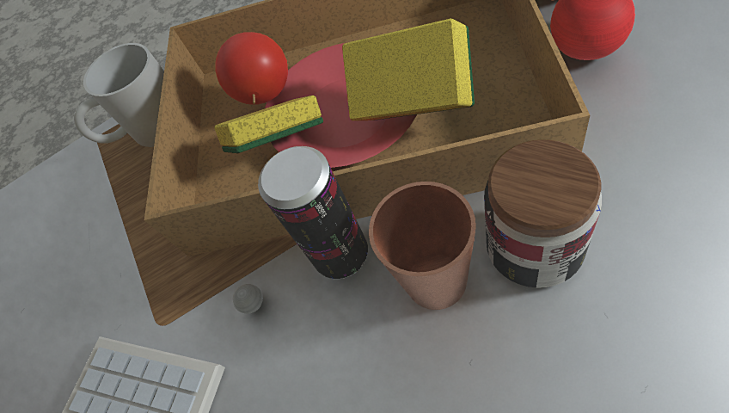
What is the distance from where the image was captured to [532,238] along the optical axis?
0.343m

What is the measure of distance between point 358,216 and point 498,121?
0.549 ft

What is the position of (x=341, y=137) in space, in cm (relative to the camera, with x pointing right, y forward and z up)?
(-2.4, 52.9, 7.2)

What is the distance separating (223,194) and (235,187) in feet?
0.048

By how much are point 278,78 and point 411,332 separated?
0.284m

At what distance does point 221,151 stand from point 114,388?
258 millimetres

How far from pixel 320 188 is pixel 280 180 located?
0.098 feet

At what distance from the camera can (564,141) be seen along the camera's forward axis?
1.371ft

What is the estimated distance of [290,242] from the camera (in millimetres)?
486

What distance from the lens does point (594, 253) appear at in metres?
0.415

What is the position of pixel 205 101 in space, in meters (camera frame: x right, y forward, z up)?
(-0.193, 0.612, 0.127)

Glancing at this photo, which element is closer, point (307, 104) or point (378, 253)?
point (378, 253)

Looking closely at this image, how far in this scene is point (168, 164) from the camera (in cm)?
49.6

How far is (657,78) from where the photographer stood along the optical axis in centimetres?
48.7

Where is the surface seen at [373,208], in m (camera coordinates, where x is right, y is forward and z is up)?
(0.008, 0.470, -0.002)

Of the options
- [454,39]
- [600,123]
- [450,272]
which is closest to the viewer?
[450,272]

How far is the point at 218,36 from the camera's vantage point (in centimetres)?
59.4

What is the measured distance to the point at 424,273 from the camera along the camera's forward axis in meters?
0.333

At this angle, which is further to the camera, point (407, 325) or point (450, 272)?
point (407, 325)

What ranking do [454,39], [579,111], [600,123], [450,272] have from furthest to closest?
[600,123]
[454,39]
[579,111]
[450,272]

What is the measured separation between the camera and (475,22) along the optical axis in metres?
0.576

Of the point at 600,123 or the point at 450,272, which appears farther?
the point at 600,123

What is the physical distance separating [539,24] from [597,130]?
0.367 ft
